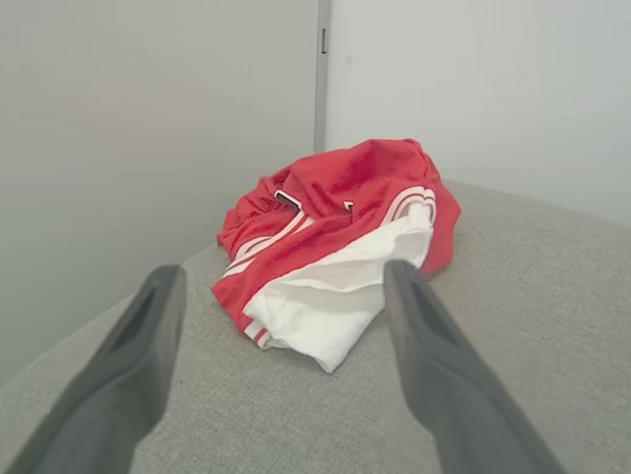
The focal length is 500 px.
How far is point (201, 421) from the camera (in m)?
0.26
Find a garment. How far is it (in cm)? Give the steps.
Location: (354, 209)
Endpoints: (239, 329), (425, 154)
Span in pixels = sqrt((425 - 239)^2 + (329 - 154)^2) = 255 px
Real span: about 17.4 cm
Depth = focal length * real span / span in pixels = 500 * 17.4 / 255 = 34.1 cm
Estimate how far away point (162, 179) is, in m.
0.60
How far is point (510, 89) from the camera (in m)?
0.66
